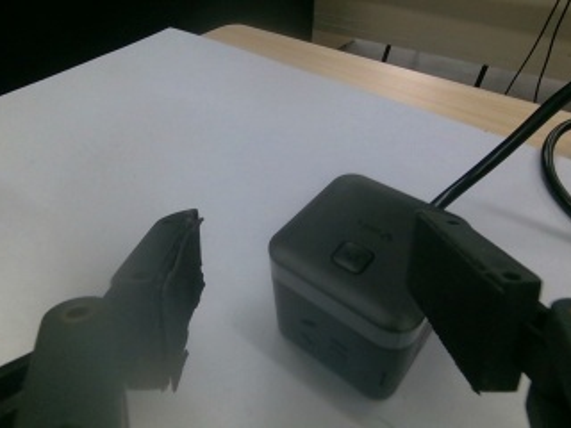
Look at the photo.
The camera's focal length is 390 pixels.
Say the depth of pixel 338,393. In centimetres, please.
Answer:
I'd say 16.0 centimetres.
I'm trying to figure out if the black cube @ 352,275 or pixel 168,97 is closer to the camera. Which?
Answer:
The black cube @ 352,275 is the nearer one.
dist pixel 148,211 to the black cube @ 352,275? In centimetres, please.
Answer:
I'd say 15.8 centimetres.
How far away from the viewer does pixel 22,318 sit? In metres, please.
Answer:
Maybe 0.191 metres.
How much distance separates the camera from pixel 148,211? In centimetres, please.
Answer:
It's about 24.4 centimetres away.
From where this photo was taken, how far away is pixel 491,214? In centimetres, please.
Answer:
Maybe 22.7 centimetres.
